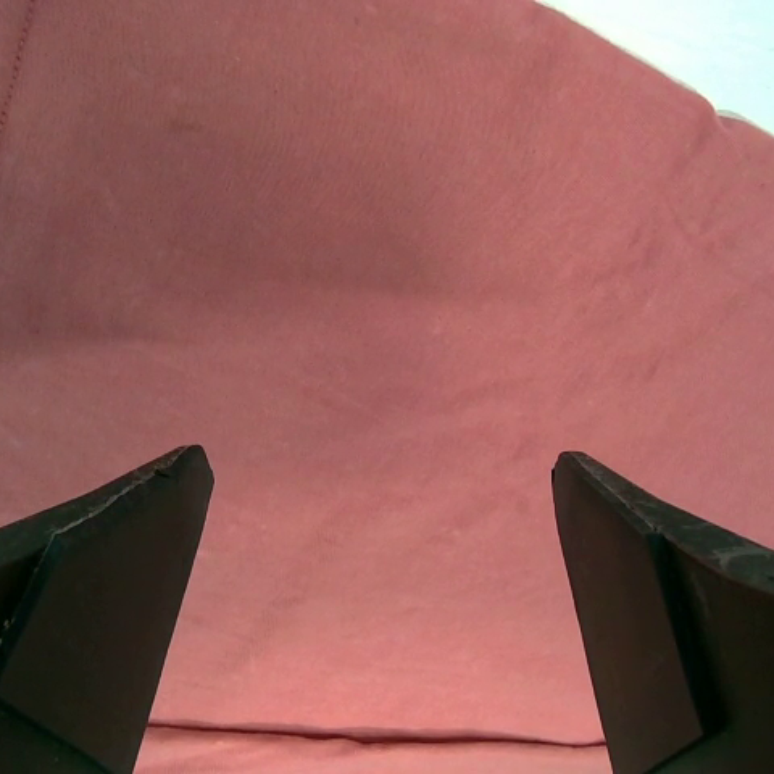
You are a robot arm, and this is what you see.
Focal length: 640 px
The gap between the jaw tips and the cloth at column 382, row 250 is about 67 millimeters.
